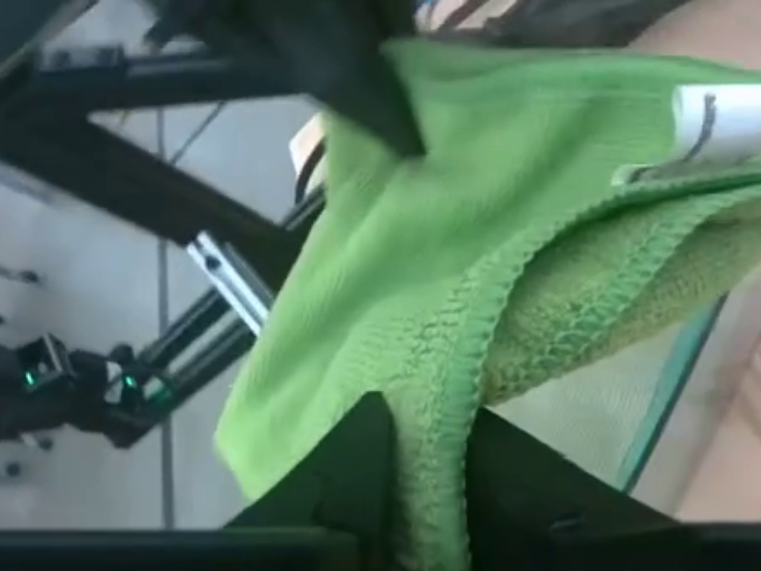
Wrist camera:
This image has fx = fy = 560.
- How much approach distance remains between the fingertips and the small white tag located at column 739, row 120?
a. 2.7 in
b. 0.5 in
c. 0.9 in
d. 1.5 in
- b.
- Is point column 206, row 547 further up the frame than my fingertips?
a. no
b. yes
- a.
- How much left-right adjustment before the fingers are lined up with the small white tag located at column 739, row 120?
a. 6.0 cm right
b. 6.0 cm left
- a.
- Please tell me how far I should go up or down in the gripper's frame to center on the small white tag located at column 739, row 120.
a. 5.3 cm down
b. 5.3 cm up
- b.
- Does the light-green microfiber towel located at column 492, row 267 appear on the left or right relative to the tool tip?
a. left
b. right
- b.
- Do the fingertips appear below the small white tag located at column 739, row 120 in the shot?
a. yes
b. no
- a.
